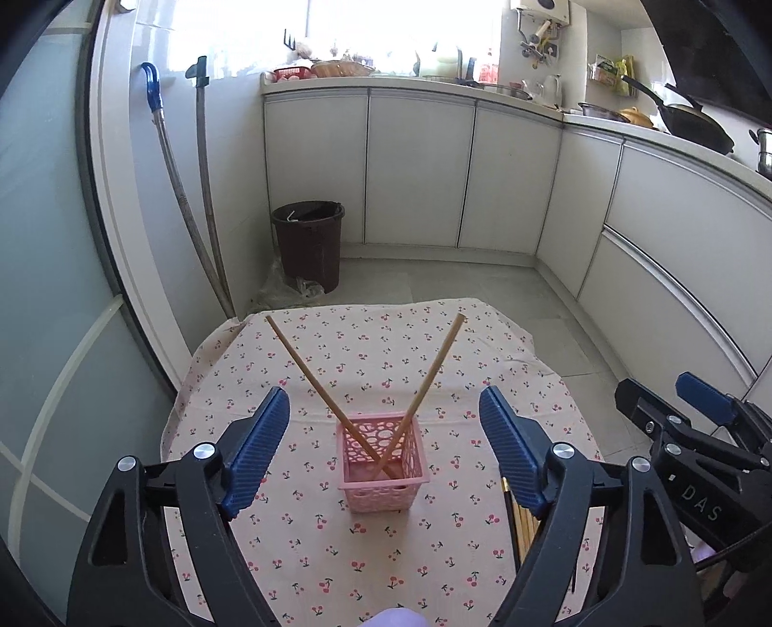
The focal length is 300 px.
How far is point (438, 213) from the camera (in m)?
1.157
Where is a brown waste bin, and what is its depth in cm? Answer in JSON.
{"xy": [309, 241], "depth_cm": 91.8}
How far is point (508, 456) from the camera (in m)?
0.083
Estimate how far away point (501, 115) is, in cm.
89.6
